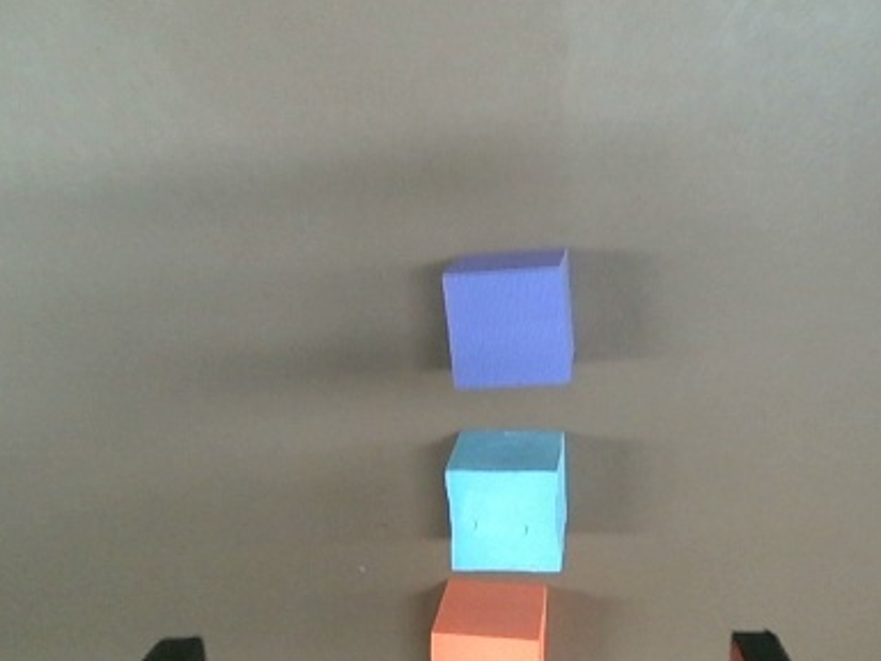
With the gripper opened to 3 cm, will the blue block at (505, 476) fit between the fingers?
no

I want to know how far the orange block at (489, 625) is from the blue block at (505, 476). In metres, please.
0.100 m

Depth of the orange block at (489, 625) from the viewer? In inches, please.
20.1 in

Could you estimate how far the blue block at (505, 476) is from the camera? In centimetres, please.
47.4 cm

